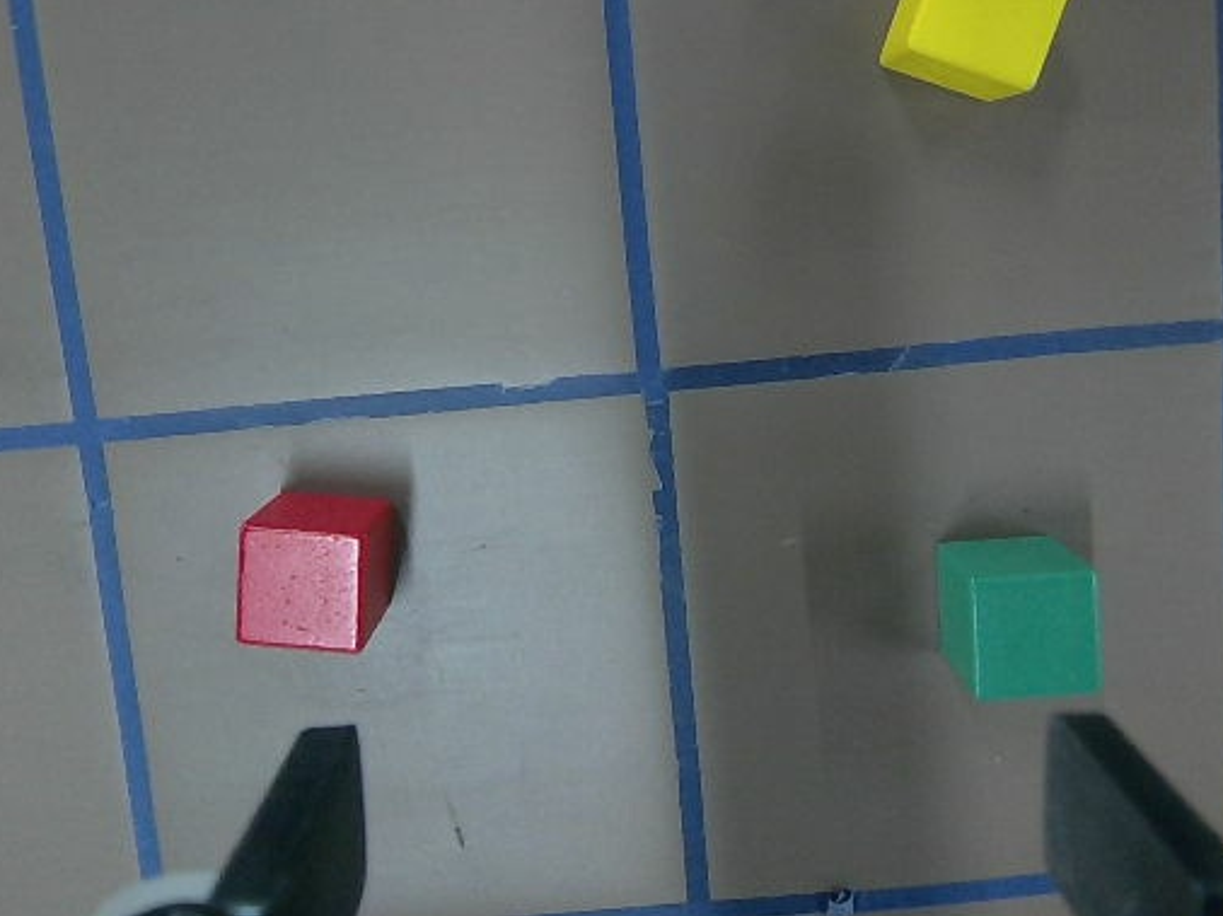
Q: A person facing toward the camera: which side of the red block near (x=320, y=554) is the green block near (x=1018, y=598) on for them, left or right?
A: Left
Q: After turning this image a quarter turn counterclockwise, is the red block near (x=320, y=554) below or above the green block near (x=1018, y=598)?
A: Below
